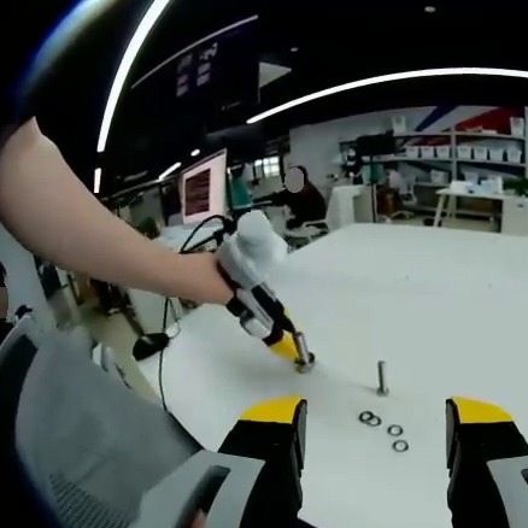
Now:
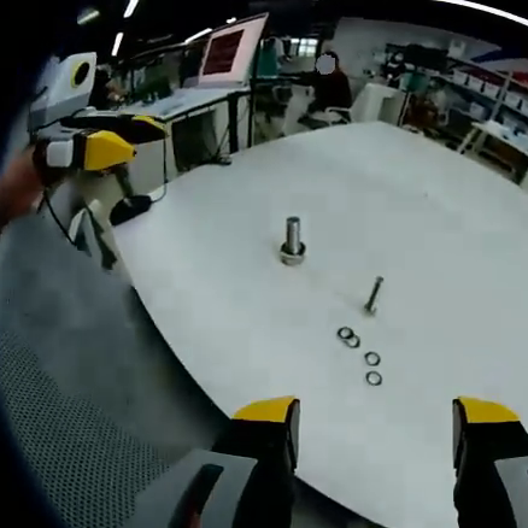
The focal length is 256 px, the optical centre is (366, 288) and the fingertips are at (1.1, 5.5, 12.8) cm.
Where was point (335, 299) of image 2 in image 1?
[350, 390]
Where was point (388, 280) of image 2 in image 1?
[393, 361]
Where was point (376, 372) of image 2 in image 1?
[402, 440]
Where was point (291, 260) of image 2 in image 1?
[304, 369]
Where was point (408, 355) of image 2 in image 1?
[426, 418]
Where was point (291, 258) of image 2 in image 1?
[304, 367]
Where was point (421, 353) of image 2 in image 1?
[439, 413]
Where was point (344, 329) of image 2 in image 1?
[364, 413]
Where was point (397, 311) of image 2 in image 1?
[407, 385]
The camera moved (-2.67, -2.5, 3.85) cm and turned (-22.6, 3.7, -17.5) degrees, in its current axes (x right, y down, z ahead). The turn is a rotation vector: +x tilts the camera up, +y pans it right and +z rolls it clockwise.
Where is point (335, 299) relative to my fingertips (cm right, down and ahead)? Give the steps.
In image 1: (350, 390)
Lens distortion: too large to triangulate
Depth ~ 32.5 cm
Right of the camera = (x - centre x) * depth / focal length = (335 - 366) * 32.5 / 256 = -3.9 cm
Down from the camera = (y - centre y) * depth / focal length = (299 - 288) * 32.5 / 256 = 1.4 cm
From the fingertips = (right, down, depth) - fingertips = (-3.9, 1.4, 32.5) - (1.1, 5.5, 12.8) = (-5.0, -4.1, 19.7) cm
Between the fingers? no
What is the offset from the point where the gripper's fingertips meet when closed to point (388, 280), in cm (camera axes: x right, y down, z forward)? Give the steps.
In image 1: (393, 361)
Lens distortion: small
Corrected for the turn = (393, 361) rotated by (22.6, -3.7, 17.5) degrees = (369, 261)
Parallax in x = 369 - 388 = -19 px
Pixels from centre = 369 - 366 = 3 px
Depth = (focal length * move right - pixels from centre * move ahead) / parallax = (256 * (-2.67) - 3 * 3.85) / (-19) = (-683.52 - 11.55) / (-19) = -695.07 / (-19) = 36.6 cm
Right of the camera = (x - centre x) * depth / focal length = (388 - 366) * 36.6 / 256 = 3.1 cm
Down from the camera = (y - centre y) * depth / focal length = (280 - 288) * 36.6 / 256 = -1.1 cm
From the fingertips = (right, down, depth) - fingertips = (3.1, -1.1, 36.6) - (1.1, 5.5, 12.8) = (2.0, -6.6, 23.8) cm
Between the fingers? no
